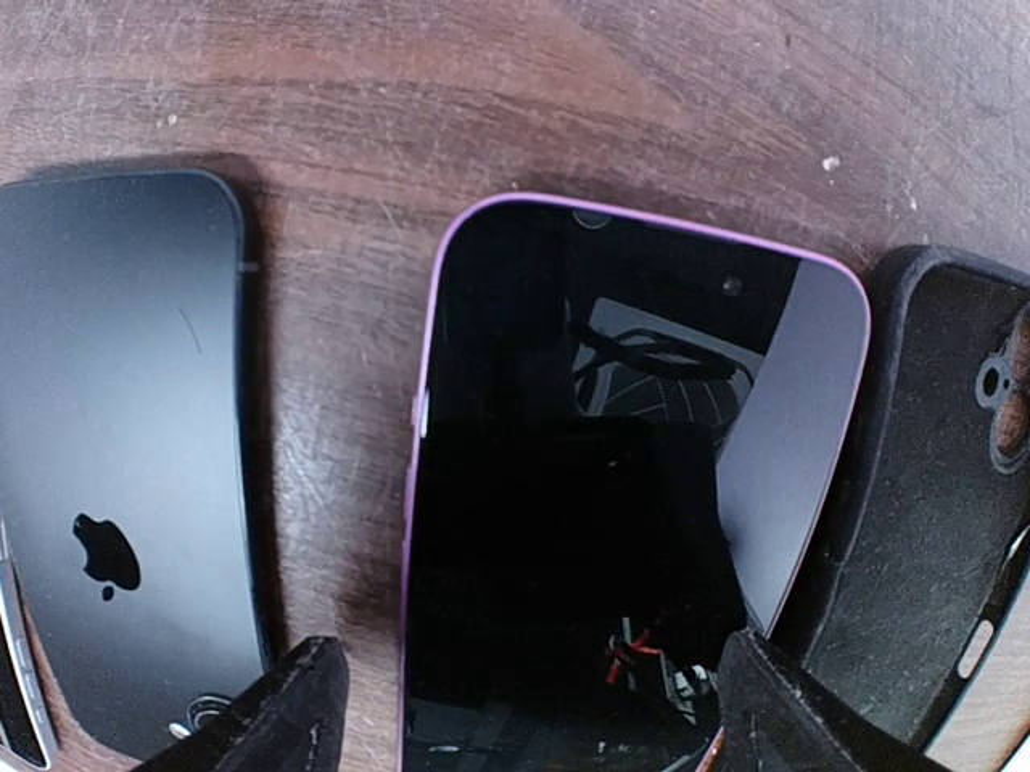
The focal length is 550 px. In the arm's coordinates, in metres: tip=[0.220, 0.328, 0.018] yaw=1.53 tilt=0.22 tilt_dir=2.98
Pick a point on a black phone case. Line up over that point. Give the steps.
Black phone case: at (918, 554)
Where the gripper would land: (531, 666)
Gap right in the picture ≈ 0.088 m
Gap up in the picture ≈ 0.014 m
Picture right, in the arm's axes = (cos(yaw), sin(yaw)) = (cos(1.53), sin(1.53)) = (0.041, 0.999)
Picture up, in the arm's axes = (-sin(yaw), cos(yaw)) = (-0.999, 0.041)
Move = gap right × picture right + gap up × picture up = 0.088 × (0.041, 0.999) + 0.014 × (-0.999, 0.041) = (-0.010, 0.088) m
New position = tip + move = (0.220, 0.328) + (-0.010, 0.088) = (0.210, 0.416) m
Length of the move = √((-0.010)² + 0.088²) = 0.089 m
Lined up before the move (within 0.02 m)? 0.089 ≥ 0.02, so no
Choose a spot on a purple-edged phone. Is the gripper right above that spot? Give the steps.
Purple-edged phone: at (638, 381)
Where the gripper would land: (531, 666)
Gap right in the picture ≈ 0.018 m
Gap up in the picture ≈ 0.055 m
Picture right, in the arm's axes = (cos(yaw), sin(yaw)) = (cos(1.53), sin(1.53)) = (0.041, 0.999)
Picture up, in the arm's axes = (-sin(yaw), cos(yaw)) = (-0.999, 0.041)
Move = gap right × picture right + gap up × picture up = 0.018 × (0.041, 0.999) + 0.055 × (-0.999, 0.041) = (-0.054, 0.020) m
New position = tip + move = (0.220, 0.328) + (-0.054, 0.020) = (0.166, 0.348) m
Length of the move = √((-0.054)² + 0.020²) = 0.058 m
Lined up (within 0.02 m)? 0.058 ≥ 0.02, so no
